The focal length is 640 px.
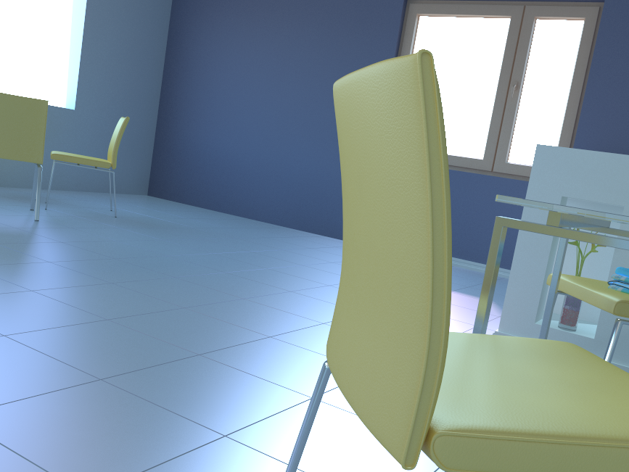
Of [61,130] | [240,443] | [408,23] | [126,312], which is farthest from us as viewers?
[61,130]

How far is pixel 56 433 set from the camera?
4.06 ft

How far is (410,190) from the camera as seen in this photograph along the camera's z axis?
583mm

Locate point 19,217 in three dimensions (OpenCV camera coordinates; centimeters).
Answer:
(-174, -11, 382)

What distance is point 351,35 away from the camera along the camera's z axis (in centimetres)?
533

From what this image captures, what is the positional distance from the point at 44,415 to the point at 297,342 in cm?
96

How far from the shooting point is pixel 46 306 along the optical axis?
2079 mm

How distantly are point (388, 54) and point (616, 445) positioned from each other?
4837 millimetres

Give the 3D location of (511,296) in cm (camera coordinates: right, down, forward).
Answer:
(76, 23, 250)

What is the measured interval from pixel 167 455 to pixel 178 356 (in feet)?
1.95

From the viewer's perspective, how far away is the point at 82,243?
3.28 m

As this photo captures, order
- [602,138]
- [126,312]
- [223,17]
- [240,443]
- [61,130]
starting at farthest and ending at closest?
[223,17], [61,130], [602,138], [126,312], [240,443]

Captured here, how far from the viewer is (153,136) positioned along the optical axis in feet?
21.2

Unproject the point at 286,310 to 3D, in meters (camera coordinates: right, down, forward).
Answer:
(-0.11, 0.30, 2.56)

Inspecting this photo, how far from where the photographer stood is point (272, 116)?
574 centimetres

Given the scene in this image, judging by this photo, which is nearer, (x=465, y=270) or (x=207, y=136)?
(x=465, y=270)

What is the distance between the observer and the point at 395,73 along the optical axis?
578 millimetres

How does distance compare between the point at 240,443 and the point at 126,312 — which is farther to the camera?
the point at 126,312

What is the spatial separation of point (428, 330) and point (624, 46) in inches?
173

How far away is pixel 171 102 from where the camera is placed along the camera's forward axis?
636cm

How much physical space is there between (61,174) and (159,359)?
173 inches

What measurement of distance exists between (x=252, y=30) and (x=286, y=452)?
201 inches

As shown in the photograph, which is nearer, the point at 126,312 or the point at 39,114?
the point at 126,312
